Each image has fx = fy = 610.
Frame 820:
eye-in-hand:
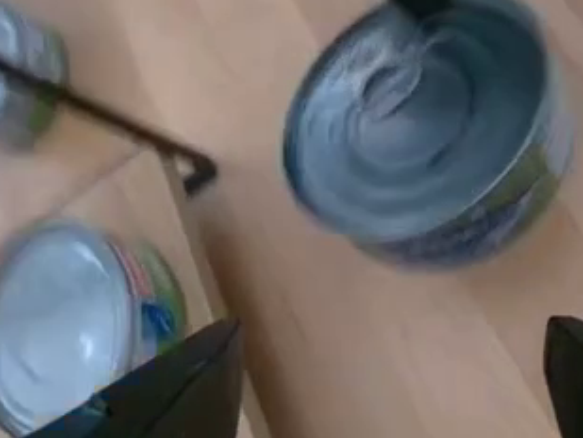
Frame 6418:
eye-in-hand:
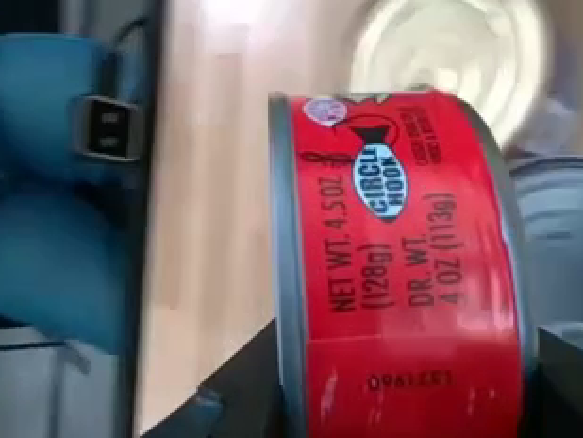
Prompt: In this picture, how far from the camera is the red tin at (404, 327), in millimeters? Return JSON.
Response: {"answer_mm": 76}

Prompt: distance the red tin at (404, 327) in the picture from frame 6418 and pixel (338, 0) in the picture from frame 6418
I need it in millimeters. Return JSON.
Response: {"answer_mm": 333}

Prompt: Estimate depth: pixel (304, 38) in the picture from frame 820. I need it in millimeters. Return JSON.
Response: {"answer_mm": 315}

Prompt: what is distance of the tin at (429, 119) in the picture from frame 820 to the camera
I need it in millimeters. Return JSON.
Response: {"answer_mm": 180}

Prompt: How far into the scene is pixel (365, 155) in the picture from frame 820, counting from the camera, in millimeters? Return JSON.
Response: {"answer_mm": 187}

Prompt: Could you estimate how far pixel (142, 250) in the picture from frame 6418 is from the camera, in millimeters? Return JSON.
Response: {"answer_mm": 480}

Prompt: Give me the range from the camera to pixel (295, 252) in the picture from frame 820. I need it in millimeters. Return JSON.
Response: {"answer_mm": 292}

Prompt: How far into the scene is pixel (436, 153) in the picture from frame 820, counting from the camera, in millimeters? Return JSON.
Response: {"answer_mm": 174}

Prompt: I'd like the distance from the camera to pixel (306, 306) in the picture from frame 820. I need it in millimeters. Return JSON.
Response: {"answer_mm": 283}

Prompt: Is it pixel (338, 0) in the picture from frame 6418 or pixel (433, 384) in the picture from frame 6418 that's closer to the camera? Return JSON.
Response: {"answer": "pixel (433, 384) in the picture from frame 6418"}

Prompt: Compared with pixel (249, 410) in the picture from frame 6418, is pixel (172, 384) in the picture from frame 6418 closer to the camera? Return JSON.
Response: {"answer": false}

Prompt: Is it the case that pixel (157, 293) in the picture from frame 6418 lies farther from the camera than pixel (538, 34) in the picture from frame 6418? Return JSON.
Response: {"answer": true}

